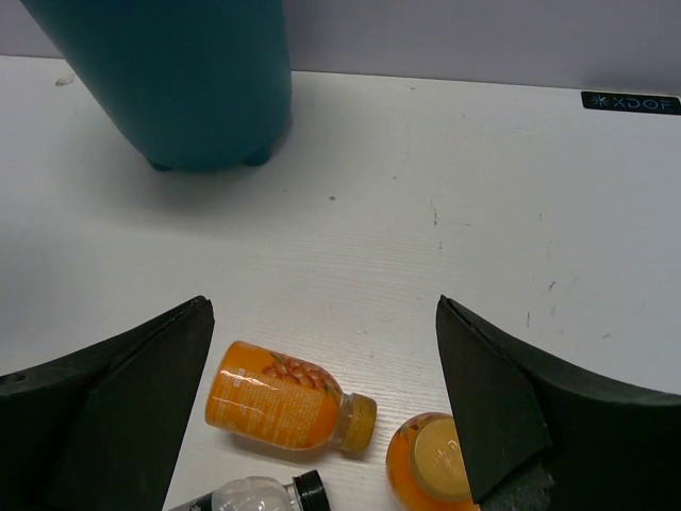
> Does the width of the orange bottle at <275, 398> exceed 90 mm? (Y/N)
N
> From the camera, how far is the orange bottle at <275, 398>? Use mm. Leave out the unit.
279
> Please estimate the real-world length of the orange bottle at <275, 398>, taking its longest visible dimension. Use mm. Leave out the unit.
116
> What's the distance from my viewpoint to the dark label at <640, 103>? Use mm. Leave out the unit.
495
